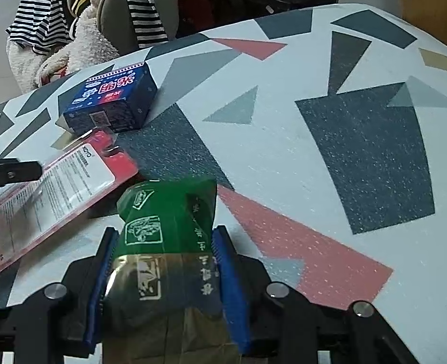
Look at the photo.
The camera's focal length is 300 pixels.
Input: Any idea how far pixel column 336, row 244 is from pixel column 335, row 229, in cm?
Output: 1.0 cm
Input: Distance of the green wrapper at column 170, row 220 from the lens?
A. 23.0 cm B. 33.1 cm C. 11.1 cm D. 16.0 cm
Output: C
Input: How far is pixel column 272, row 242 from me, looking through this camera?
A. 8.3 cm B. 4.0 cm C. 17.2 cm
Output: C
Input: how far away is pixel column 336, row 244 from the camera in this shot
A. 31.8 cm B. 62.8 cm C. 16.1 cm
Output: C
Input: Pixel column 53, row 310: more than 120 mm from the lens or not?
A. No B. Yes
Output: A
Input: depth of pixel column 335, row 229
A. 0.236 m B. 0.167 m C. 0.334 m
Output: B
